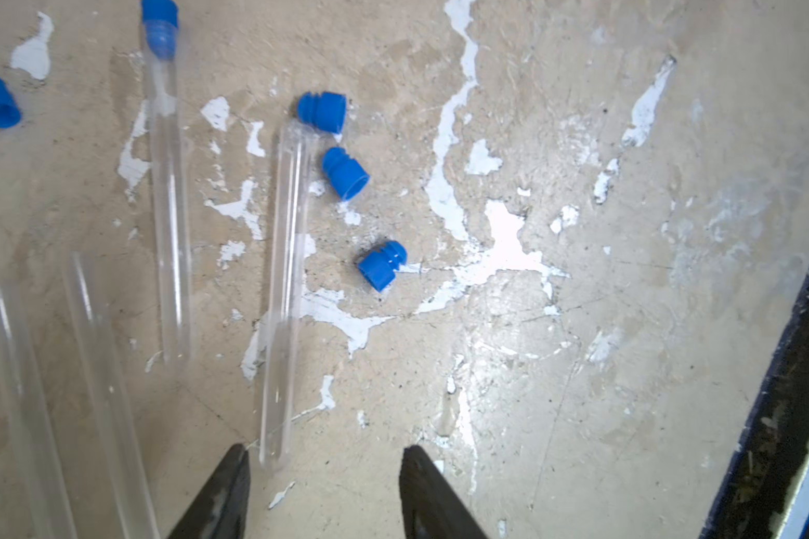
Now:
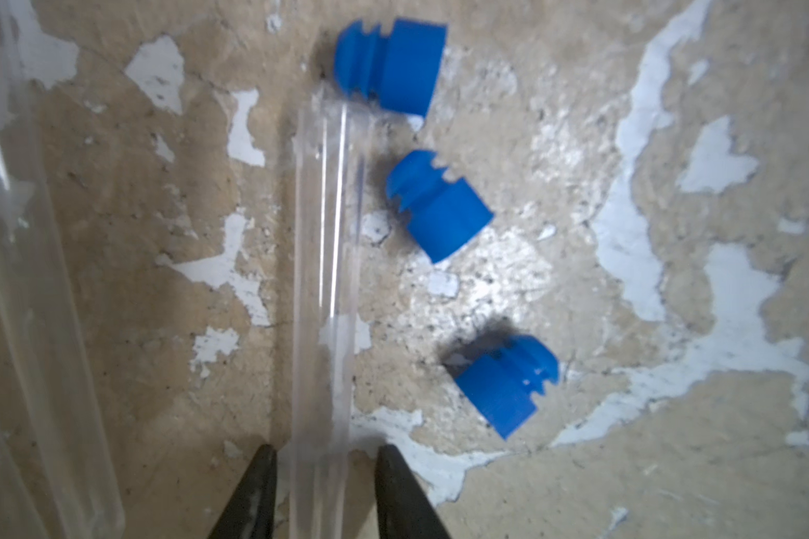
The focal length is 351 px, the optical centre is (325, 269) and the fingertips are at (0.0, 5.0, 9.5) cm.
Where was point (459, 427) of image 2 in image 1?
[364, 301]
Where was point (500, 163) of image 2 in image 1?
[379, 158]
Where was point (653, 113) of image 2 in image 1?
[450, 136]
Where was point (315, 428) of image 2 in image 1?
[283, 299]
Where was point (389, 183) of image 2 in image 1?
[321, 163]
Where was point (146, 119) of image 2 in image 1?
[208, 133]
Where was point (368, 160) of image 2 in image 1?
[314, 155]
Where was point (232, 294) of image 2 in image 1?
[243, 222]
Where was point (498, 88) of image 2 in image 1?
[376, 123]
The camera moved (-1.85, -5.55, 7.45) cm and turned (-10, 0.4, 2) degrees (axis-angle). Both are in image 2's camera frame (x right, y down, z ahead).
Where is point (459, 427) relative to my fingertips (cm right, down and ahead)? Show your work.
Match in image 1: (364, 301)
Lens distortion: small
Without the rotation = (364, 301) rotated by (10, -0.4, -2) degrees = (362, 238)
Parallax in y = 238 - 427 = -189 px
Pixels from centre = 238 - 269 = -31 px
Depth = (focal length × move down - pixels from centre × move ahead) / parallax = (351 × (-5.55) - (-31) × 7.45) / (-189) = (-1948.05 - (-230.95)) / (-189) = -1717.1 / (-189) = 9.1 cm
Right of the camera ≈ 3.5 cm
Down from the camera ≈ 3.8 cm
From the fingertips = (right, down, depth) - fingertips = (3.5, 3.8, 9.1) - (0.0, 5.0, 9.5) = (3.5, -1.2, -0.4) cm
Between the fingers? maybe
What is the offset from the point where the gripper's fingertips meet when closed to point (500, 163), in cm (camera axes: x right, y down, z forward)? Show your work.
Match in image 1: (379, 158)
Lens distortion: small
Without the rotation = (379, 158) rotated by (10, -0.4, -2) degrees = (375, 84)
Parallax in x = 375 - 500 = -125 px
Pixels from centre = 375 - 325 = 50 px
Depth = (focal length × move right - pixels from centre × move ahead) / parallax = (351 × (-1.85) - 50 × 7.45) / (-125) = (-649.35 - 372.5) / (-125) = -1021.85 / (-125) = 8.2 cm
Right of the camera ≈ 4.1 cm
Down from the camera ≈ -2.3 cm
From the fingertips = (right, down, depth) - fingertips = (4.1, -2.3, 8.2) - (0.0, 5.0, 9.5) = (4.1, -7.3, -1.3) cm
Between the fingers? no
